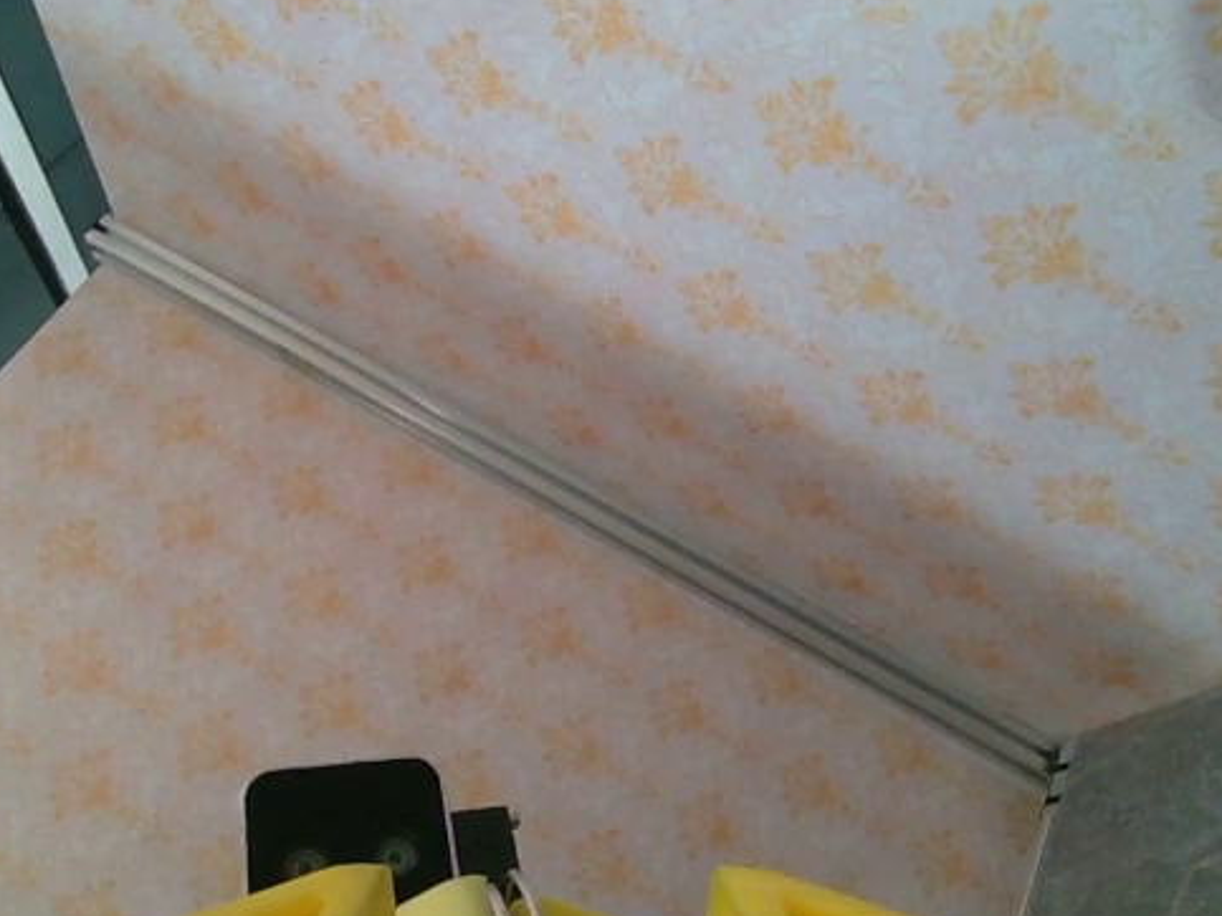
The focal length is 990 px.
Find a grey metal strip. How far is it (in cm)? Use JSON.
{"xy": [780, 611], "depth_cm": 84.6}
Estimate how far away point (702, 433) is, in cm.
72.7
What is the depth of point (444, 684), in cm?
80.1
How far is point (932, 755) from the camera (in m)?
0.839
